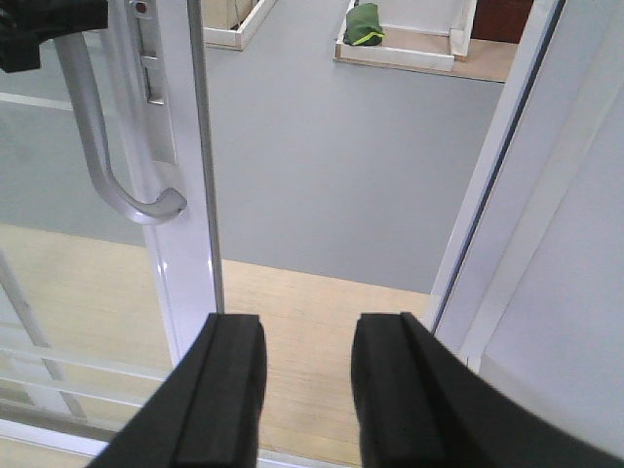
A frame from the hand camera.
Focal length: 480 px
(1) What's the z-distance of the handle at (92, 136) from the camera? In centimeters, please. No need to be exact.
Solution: 41 centimeters
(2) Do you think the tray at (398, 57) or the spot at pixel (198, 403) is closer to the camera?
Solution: The spot at pixel (198, 403)
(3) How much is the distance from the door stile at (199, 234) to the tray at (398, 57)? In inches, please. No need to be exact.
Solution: 87 inches
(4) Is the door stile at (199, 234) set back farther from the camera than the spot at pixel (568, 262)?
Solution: Yes
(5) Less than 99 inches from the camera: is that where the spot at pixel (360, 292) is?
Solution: Yes
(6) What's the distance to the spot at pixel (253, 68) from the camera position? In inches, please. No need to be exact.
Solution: 96 inches
